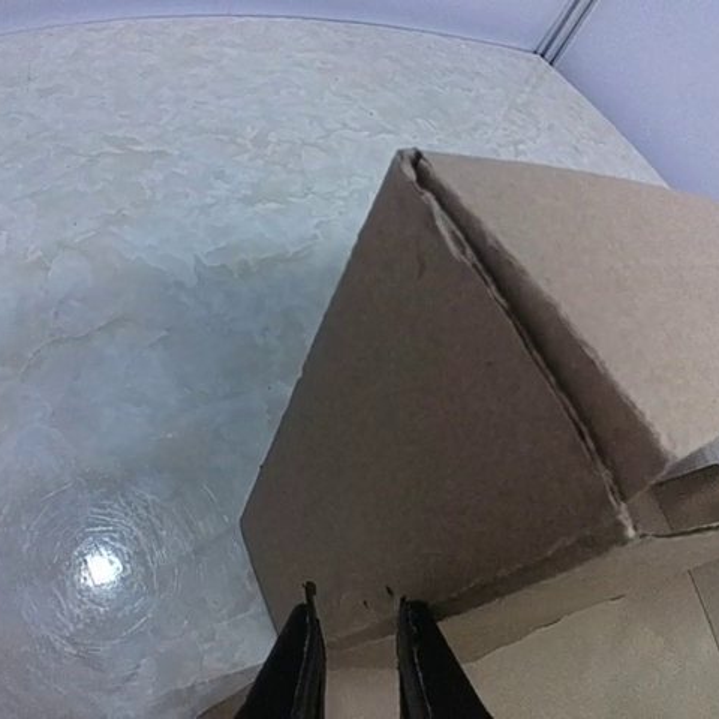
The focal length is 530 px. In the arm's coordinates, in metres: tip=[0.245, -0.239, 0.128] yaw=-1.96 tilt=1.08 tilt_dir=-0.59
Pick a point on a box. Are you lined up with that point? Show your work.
Box: at (539, 336)
Going straight down, the gripper lands at: (255, 646)
Error right in the picture: about 0.003 m
Error up in the picture: about 0.027 m
Picture right, in the arm's axes = (cos(yaw), sin(yaw)) = (cos(-1.96), sin(-1.96)) = (-0.379, -0.925)
Picture up, in the arm's axes = (-sin(yaw), cos(yaw)) = (0.925, -0.379)
Move = error right * picture right + error up * picture up = 0.003 * (-0.379, -0.925) + 0.027 * (0.925, -0.379) = (0.024, -0.013) m
New position = tip + move = (0.245, -0.239) + (0.024, -0.013) = (0.269, -0.252) m
Distance to move = sqrt(0.024^2 + (-0.013)^2) = 0.027 m
Lined up (within 0.02 m)? 0.027 >= 0.02, so no
